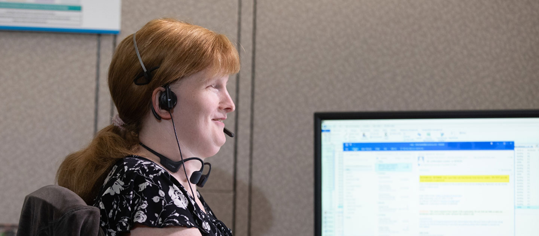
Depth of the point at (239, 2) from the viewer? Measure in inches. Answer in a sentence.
The point at (239, 2) appears at a camera distance of 61.8 inches.

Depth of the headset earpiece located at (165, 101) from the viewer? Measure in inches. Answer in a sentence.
The headset earpiece located at (165, 101) appears at a camera distance of 41.3 inches.

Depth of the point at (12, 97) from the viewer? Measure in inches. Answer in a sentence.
The point at (12, 97) appears at a camera distance of 61.1 inches.

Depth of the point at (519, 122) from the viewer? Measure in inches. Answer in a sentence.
The point at (519, 122) appears at a camera distance of 48.6 inches.

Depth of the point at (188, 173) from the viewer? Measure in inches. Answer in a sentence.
The point at (188, 173) appears at a camera distance of 43.7 inches.

